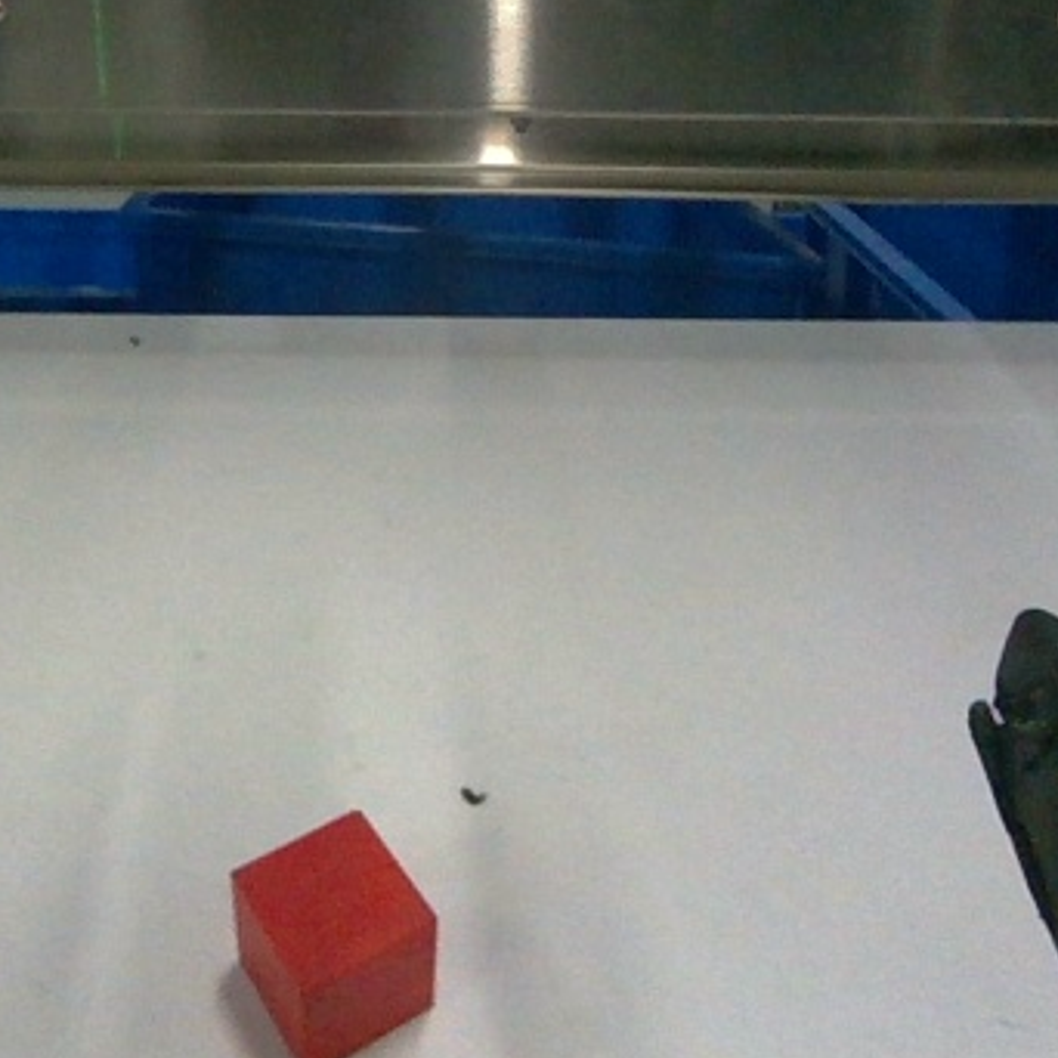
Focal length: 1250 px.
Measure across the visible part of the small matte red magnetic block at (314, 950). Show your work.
True size ≈ 4.6 cm
Edge pixels: (254, 986), (419, 888)
Size in the image = √((419 - 254)² + (986 - 888)²) = 192 px
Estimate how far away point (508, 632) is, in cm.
40.2
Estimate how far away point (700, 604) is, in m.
0.415
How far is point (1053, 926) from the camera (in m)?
0.094
